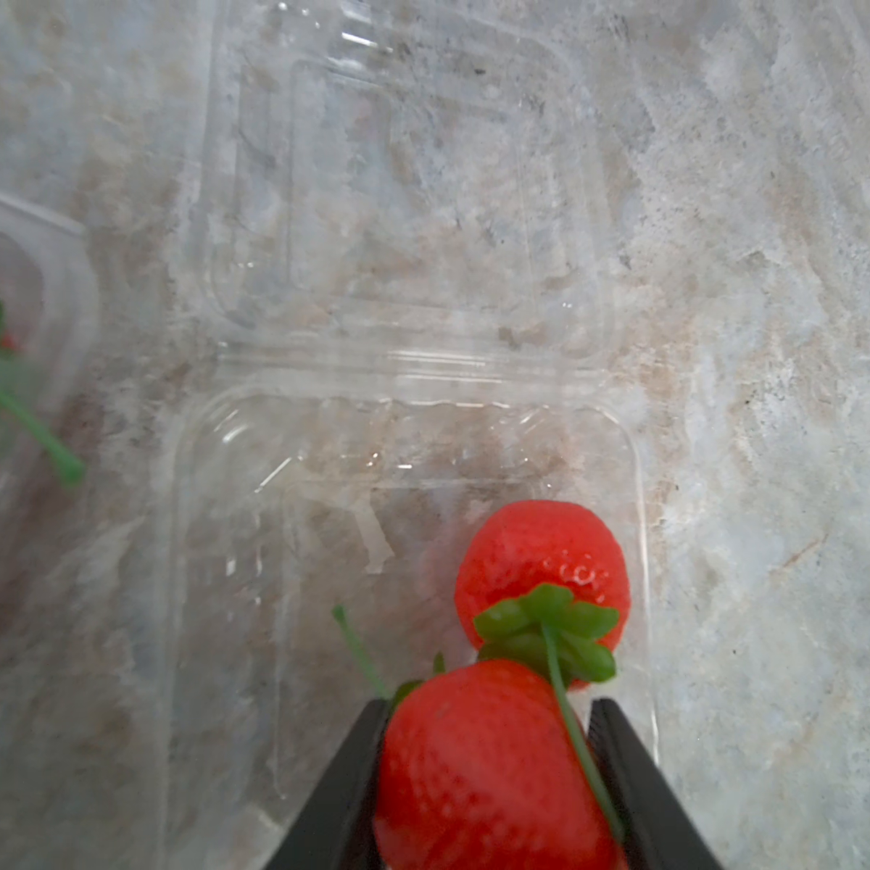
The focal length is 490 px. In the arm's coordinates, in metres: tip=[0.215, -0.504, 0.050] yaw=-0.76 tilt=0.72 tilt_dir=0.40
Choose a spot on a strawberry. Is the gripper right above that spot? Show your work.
Strawberry: pixel (485, 784)
Where the gripper would land: (491, 718)
Offset right in the image: about -0.009 m
Offset up in the image: about 0.000 m
Image right, in the arm's axes = (cos(yaw), sin(yaw)) = (cos(-0.76), sin(-0.76)) = (0.725, -0.689)
Image up, in the arm's axes = (-sin(yaw), cos(yaw)) = (0.689, 0.725)
Move = offset right * image right + offset up * image up = -0.009 * (0.725, -0.689) + 0.000 * (0.689, 0.725) = (-0.007, 0.006) m
Goal = tip + move = (0.215, -0.504) + (-0.007, 0.006) = (0.208, -0.498) m
Length of the move = sqrt((-0.007)^2 + 0.006^2) = 0.009 m
Lined up (within 0.02 m)? 0.009 < 0.02, so yes
